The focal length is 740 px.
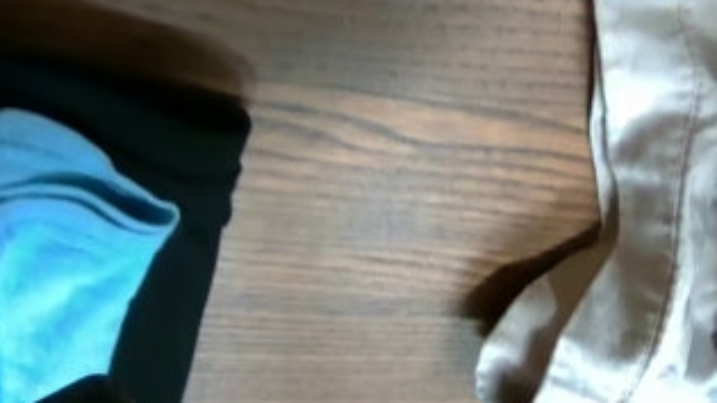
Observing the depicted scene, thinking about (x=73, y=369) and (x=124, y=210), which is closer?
(x=124, y=210)

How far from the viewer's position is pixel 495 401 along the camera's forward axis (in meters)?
0.25

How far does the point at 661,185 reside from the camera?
21.9 centimetres

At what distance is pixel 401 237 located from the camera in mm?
232

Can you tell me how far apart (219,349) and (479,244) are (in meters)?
0.09

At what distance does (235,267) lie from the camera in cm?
23.1

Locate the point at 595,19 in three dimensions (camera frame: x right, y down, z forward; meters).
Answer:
(0.065, -0.050, 0.193)

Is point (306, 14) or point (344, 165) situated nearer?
point (306, 14)

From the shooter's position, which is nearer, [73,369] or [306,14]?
[306,14]

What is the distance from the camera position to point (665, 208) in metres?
0.22

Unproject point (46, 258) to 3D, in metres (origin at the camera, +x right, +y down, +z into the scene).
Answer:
(-0.079, 0.014, 0.207)

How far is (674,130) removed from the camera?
21.2cm

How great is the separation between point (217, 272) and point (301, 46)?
7.7 centimetres

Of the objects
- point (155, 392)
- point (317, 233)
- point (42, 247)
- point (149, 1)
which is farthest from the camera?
point (155, 392)

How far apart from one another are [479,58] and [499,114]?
0.064 ft

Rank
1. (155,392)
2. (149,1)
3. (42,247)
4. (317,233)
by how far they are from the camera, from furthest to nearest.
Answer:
1. (155,392)
2. (317,233)
3. (42,247)
4. (149,1)

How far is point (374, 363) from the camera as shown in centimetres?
26.2

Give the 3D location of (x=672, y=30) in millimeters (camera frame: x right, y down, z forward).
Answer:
(89, -48, 196)

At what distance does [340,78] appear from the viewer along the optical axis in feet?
0.65

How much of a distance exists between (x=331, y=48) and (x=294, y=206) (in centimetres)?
5.0

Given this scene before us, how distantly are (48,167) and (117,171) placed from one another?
15mm

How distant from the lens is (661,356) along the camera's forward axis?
226 millimetres

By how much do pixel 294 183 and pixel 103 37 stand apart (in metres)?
0.06
